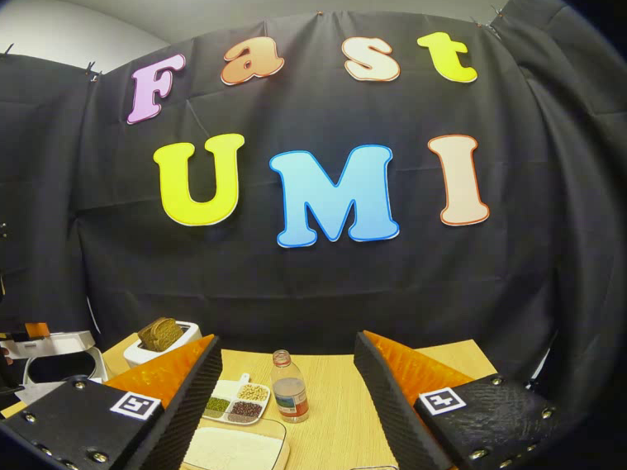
far object the spot at (127, 272) vs the spot at (458, 79): the spot at (127, 272)
distance between the spot at (458, 79) and the spot at (226, 288): 109.9 cm
the spot at (389, 137) depth from viewpoint: 69.6 cm
the spot at (166, 267) camera distance: 77.2 cm
